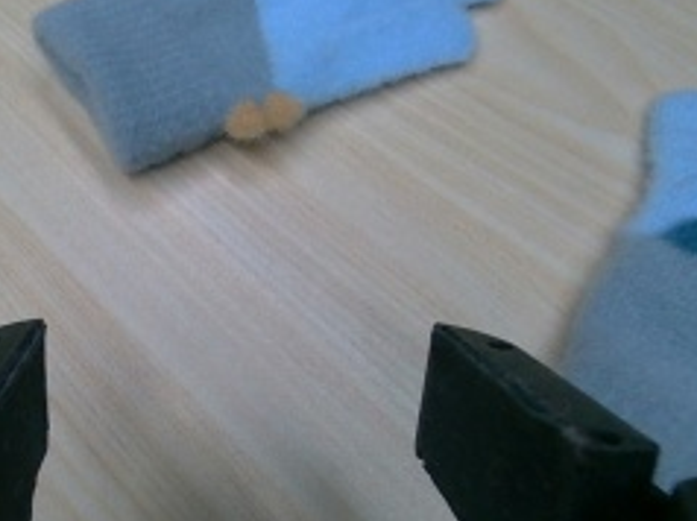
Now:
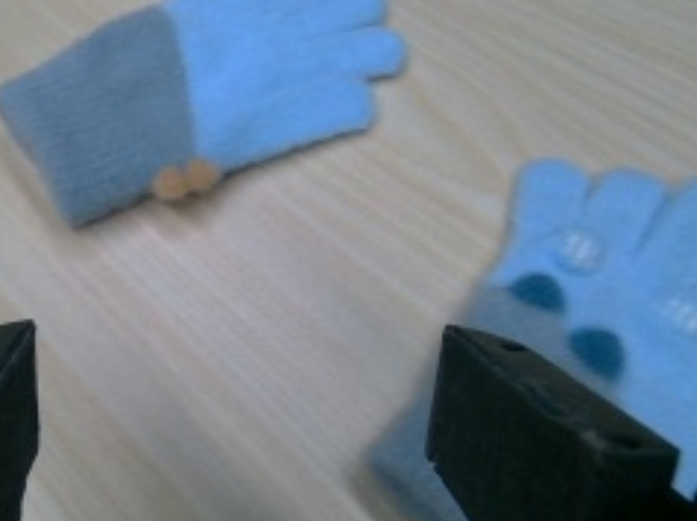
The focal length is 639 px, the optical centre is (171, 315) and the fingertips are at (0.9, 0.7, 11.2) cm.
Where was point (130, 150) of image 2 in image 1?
[198, 82]
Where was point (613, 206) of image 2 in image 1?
out of view
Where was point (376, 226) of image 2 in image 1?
[485, 171]
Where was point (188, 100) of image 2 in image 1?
[261, 28]
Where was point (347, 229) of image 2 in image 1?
[451, 174]
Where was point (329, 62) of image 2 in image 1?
out of view
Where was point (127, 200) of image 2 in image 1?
[196, 141]
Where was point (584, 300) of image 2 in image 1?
out of view
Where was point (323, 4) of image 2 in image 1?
out of view
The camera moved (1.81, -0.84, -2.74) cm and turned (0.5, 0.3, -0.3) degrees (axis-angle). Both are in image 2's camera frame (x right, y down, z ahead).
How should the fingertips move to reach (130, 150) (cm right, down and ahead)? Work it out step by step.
In image 1: (198, 82)
Lens distortion: small
Without the rotation = (198, 82) rotated by (-0.5, -0.3, 0.3) degrees = (196, 88)
Parallax in x = 196 - 130 = 66 px
Pixels from centre = 196 - 171 = 25 px
Depth = (focal length * move right - pixels from centre * move ahead) / parallax = (639 * 1.81 - 25 * (-2.74)) / 66 = (1156.59 - (-68.5)) / 66 = 1225.09 / 66 = 18.6 cm
Right of the camera = (x - centre x) * depth / focal length = (130 - 171) * 18.6 / 639 = -1.2 cm
Down from the camera = (y - centre y) * depth / focal length = (150 - 315) * 18.6 / 639 = -4.8 cm
From the fingertips = (right, down, depth) - fingertips = (-1.2, -4.8, 18.6) - (0.9, 0.7, 11.2) = (-2.1, -5.5, 7.4) cm
If I closed now, would that point be between the fingertips? no
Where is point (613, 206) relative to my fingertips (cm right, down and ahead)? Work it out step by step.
In image 1: out of view, so can't triangulate
Estimated depth: about 17.9 cm
Right of the camera = (x - centre x) * depth / focal length = (613 - 171) * 17.9 / 639 = 12.4 cm
Down from the camera = (y - centre y) * depth / focal length = (206 - 315) * 17.9 / 639 = -3.1 cm
From the fingertips = (right, down, depth) - fingertips = (12.4, -3.1, 17.9) - (0.9, 0.7, 11.2) = (11.5, -3.8, 6.7) cm
If I closed now, would that point be between the fingertips? no
